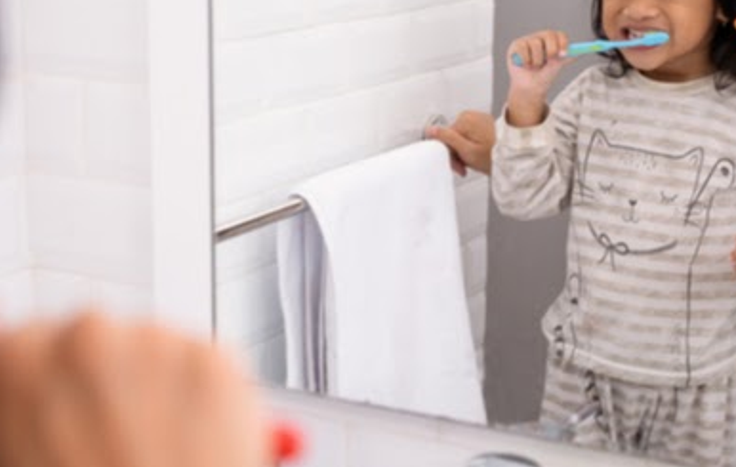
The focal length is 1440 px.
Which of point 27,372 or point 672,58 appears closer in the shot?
point 27,372

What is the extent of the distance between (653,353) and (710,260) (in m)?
0.08

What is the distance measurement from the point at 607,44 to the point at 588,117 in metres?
0.05

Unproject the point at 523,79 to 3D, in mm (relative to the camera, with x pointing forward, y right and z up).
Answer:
(992, 108, 107)

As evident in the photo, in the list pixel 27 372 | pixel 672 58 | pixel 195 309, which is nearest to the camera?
pixel 27 372

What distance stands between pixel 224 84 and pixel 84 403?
2.23 feet

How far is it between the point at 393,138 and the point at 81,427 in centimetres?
66

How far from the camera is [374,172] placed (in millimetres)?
1100

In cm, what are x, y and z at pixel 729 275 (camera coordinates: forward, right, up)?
(94, 24, -3)

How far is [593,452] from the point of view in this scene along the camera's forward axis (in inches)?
39.2

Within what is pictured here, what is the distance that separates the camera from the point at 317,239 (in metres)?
1.12

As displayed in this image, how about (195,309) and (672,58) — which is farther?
(195,309)

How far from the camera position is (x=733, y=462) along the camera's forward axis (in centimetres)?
94

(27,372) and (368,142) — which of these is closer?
(27,372)

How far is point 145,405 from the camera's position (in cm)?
46

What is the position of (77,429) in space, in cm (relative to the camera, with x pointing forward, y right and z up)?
(45, -9, -6)

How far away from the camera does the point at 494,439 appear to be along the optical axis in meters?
1.03

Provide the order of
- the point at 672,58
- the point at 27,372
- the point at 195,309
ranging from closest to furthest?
the point at 27,372 → the point at 672,58 → the point at 195,309

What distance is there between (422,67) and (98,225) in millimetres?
322

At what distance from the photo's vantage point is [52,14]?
117cm

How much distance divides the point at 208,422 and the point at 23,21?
2.63ft

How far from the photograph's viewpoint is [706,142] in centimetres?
94

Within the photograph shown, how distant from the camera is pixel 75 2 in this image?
1164 mm
